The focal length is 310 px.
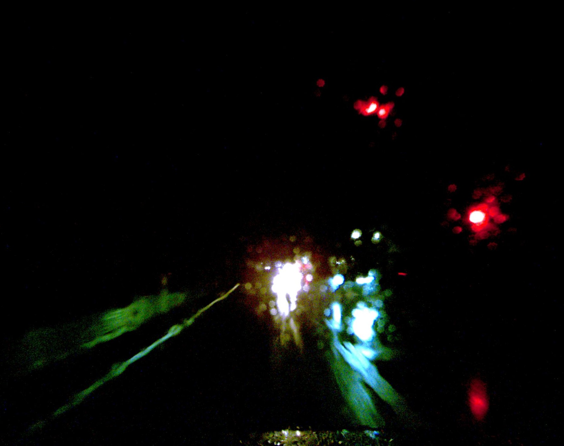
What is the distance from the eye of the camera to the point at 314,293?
51129 mm

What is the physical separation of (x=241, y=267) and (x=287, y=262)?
15.5m

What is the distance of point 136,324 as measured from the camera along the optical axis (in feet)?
22.5

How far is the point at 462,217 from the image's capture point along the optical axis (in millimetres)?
35252

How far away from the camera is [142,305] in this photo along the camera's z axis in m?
7.48

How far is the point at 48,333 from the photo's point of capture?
164 inches

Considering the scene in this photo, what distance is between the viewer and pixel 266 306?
484 inches

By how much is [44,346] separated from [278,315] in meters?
6.74

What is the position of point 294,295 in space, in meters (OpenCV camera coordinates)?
(0.64, 3.81, 16.16)

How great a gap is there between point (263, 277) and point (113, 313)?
31187 mm

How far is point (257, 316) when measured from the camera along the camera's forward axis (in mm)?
9931

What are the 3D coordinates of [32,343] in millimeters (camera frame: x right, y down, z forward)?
(-3268, 1551, 3858)

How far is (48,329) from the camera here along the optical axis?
4151 mm

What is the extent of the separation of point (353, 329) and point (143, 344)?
5038mm

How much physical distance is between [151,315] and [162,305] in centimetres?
70

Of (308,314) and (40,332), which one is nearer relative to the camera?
(40,332)

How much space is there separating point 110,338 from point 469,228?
1103 cm

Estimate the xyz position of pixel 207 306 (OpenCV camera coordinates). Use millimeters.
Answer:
(-2871, 3215, 11711)

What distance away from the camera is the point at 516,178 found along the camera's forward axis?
10.6m
